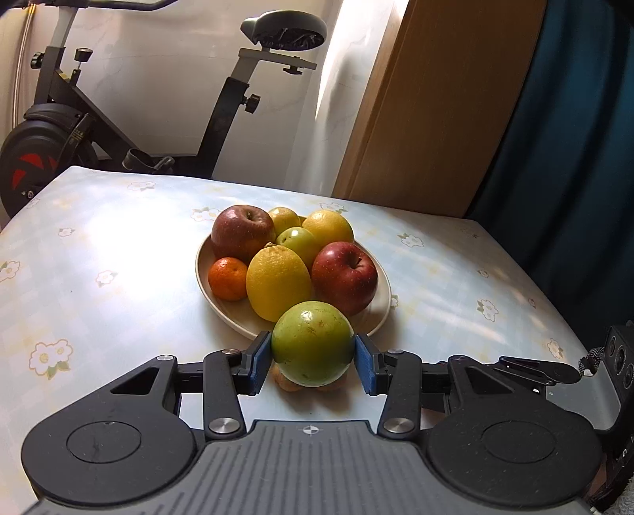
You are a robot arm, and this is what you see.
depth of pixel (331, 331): 129 millimeters.
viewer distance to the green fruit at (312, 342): 126 millimeters.
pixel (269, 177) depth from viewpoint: 1109 millimeters.
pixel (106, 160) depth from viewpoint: 674 millimeters.
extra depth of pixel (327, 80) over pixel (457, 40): 357 millimeters.
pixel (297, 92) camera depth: 911 millimeters.
